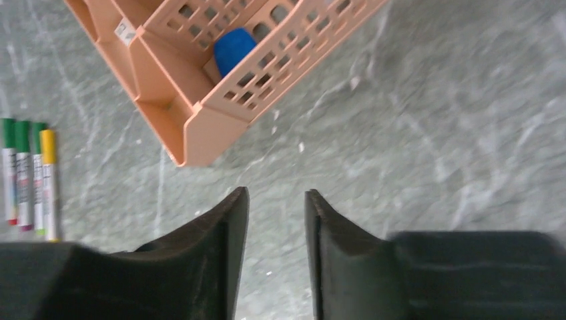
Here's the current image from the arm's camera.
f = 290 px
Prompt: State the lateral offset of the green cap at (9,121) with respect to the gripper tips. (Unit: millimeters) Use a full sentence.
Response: Laterally, the green cap at (9,121) lies away from the gripper tips by 360 mm left.

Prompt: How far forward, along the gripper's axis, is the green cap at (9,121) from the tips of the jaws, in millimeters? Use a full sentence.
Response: Along where the gripper points, the separation between its tips and the green cap at (9,121) is 195 mm.

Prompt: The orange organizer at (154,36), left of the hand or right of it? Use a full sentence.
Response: Relative to my fingers, the orange organizer at (154,36) is on my left.

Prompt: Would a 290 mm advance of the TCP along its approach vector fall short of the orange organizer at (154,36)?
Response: no

